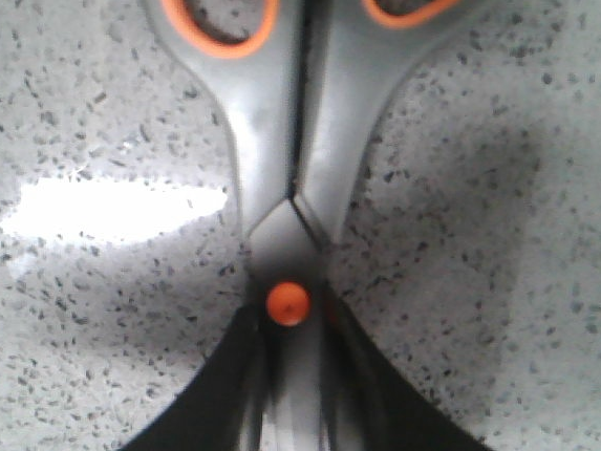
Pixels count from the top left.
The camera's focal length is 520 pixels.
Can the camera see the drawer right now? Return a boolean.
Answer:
false
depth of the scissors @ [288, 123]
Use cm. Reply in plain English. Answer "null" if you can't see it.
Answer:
Somewhere near 10 cm.
